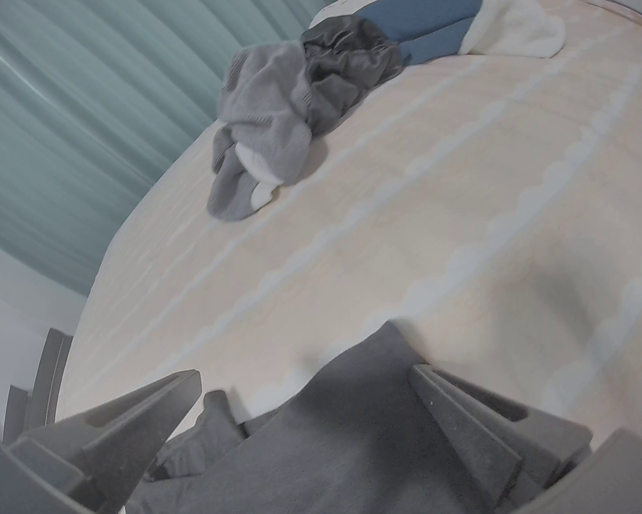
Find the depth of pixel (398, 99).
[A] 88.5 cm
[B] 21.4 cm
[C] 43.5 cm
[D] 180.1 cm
B
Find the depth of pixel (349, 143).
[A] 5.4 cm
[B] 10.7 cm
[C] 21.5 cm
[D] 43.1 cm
C
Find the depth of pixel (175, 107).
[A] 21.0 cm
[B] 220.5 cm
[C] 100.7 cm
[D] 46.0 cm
C
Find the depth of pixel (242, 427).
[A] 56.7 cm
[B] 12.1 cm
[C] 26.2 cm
B
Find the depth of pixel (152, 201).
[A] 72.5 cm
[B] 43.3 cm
A
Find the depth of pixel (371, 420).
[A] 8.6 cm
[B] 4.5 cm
A
